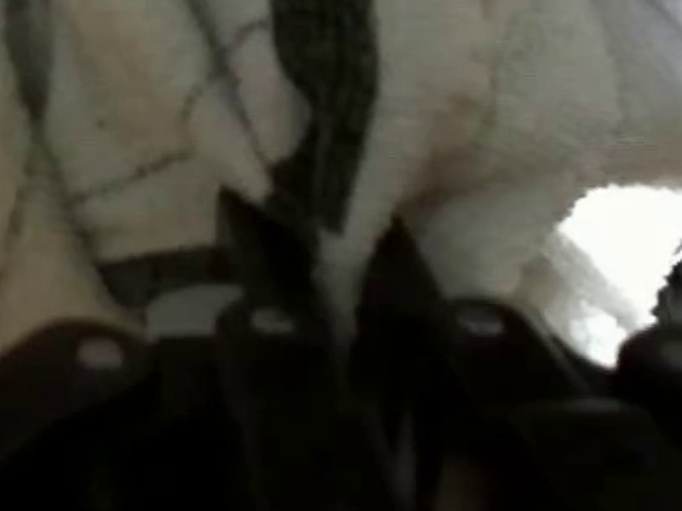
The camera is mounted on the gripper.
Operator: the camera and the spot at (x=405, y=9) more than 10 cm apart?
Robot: yes
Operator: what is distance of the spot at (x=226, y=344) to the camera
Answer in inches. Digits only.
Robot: 4.9
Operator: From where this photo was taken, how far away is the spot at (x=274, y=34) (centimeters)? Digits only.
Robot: 14.4
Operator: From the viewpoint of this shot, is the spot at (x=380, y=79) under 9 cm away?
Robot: no
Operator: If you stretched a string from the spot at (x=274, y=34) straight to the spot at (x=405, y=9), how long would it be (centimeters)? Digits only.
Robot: 1.5
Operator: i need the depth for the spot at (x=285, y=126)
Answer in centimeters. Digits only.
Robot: 14.4
